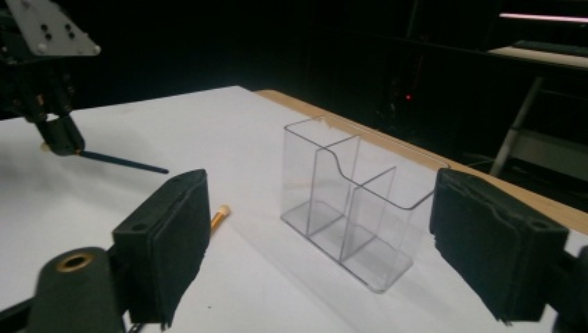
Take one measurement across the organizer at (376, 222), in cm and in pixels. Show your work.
Physical size: about 11.7 cm
Edge pixels: (324, 253), (374, 134)
Size in pixels = sqrt((374 - 324)^2 + (253 - 134)^2) = 129 px
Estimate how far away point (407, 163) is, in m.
0.254
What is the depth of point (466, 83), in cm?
153.2
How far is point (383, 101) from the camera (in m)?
1.885
